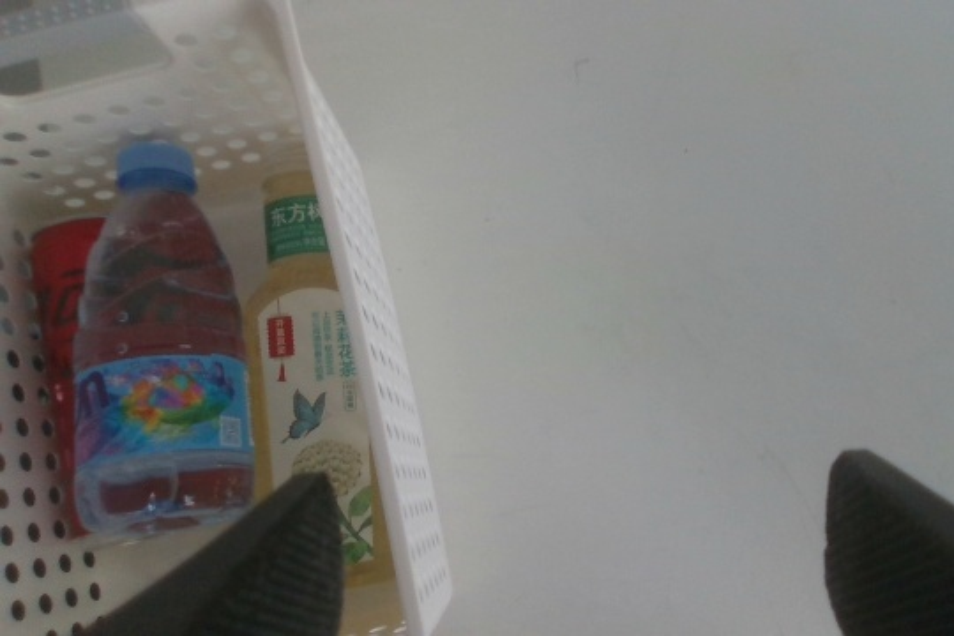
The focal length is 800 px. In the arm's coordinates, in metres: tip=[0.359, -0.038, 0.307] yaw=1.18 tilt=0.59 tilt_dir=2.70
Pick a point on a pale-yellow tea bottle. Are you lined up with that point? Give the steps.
Pale-yellow tea bottle: at (318, 389)
Where the gripper would land: (567, 511)
Gap right in the image ≈ -0.098 m
Gap up in the image ≈ 0.052 m
Image right, in the arm's axes = (cos(yaw), sin(yaw)) = (cos(1.18), sin(1.18)) = (0.381, 0.925)
Image up, in the arm's axes = (-sin(yaw), cos(yaw)) = (-0.925, 0.381)
Move = gap right * image right + gap up * image up = -0.098 * (0.381, 0.925) + 0.052 * (-0.925, 0.381) = (-0.085, -0.071) m
Target = tip + move = (0.359, -0.038) + (-0.085, -0.071) = (0.274, -0.109) m
Distance to move = sqrt((-0.085)^2 + (-0.071)^2) = 0.111 m
Lined up (within 0.02 m)? 0.111 >= 0.02, so no
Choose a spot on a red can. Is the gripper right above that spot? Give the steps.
Red can: at (64, 281)
Where the gripper would land: (567, 511)
Gap right in the image ≈ -0.217 m
Gap up in the image ≈ 0.106 m
Image right, in the arm's axes = (cos(yaw), sin(yaw)) = (cos(1.18), sin(1.18)) = (0.381, 0.925)
Image up, in the arm's axes = (-sin(yaw), cos(yaw)) = (-0.925, 0.381)
Move = gap right * image right + gap up * image up = -0.217 * (0.381, 0.925) + 0.106 * (-0.925, 0.381) = (-0.181, -0.160) m
Target = tip + move = (0.359, -0.038) + (-0.181, -0.160) = (0.178, -0.198) m
Distance to move = sqrt((-0.181)^2 + (-0.160)^2) = 0.242 m
Lined up (within 0.02 m)? 0.242 >= 0.02, so no
